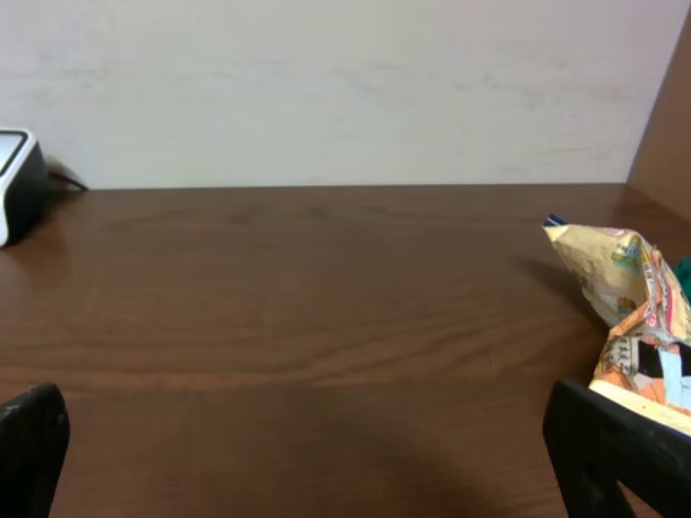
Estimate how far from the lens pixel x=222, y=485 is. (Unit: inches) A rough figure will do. 10 inches
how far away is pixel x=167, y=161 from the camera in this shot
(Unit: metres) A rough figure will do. 0.57 metres
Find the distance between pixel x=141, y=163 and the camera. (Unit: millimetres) 562 millimetres
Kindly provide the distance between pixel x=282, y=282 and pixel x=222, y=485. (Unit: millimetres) 201 millimetres
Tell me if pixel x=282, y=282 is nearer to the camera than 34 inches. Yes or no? yes
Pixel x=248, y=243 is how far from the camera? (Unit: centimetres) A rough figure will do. 48 centimetres
